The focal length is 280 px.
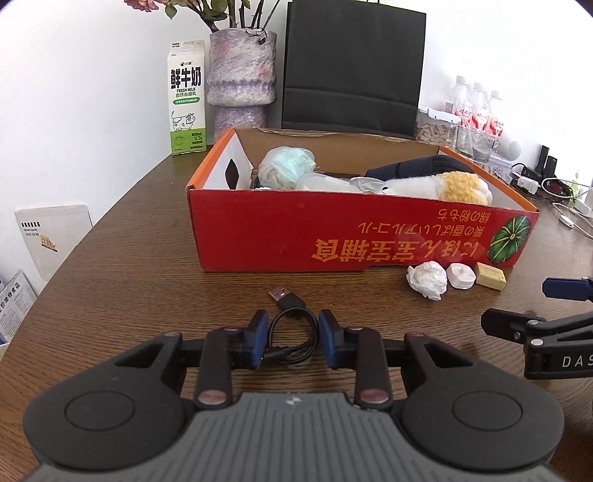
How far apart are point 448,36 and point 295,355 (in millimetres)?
710

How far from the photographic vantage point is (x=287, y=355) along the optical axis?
0.472 ft

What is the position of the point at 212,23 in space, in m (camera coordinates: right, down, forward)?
(-0.139, -0.381, 0.339)

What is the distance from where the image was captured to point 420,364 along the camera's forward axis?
7.1 cm

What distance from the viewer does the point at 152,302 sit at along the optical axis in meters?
0.176

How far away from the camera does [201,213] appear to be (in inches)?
6.80

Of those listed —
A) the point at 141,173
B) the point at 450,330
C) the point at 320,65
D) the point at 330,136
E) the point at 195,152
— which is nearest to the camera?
the point at 450,330

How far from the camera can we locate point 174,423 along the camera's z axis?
0.046m

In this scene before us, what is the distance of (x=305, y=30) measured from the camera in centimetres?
36.3

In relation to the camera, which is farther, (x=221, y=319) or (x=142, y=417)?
(x=221, y=319)

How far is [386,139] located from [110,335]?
0.398m

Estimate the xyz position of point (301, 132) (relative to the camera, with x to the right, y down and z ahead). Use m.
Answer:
(0.010, -0.158, 0.356)

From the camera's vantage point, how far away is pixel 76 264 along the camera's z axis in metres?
0.200

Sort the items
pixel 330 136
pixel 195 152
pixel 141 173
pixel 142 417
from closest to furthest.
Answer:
pixel 142 417 → pixel 330 136 → pixel 195 152 → pixel 141 173

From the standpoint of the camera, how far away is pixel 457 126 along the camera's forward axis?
1.486ft

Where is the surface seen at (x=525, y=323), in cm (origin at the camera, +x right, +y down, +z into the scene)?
(13.6, 4.4, 11.5)

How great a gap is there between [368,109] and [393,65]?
10.1cm

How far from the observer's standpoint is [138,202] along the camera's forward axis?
0.309 meters

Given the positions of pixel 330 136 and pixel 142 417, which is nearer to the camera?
pixel 142 417

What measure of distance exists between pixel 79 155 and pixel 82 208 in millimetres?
164

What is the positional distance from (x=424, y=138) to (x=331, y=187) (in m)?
0.364

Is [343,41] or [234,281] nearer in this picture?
[234,281]

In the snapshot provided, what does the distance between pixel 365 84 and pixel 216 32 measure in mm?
278
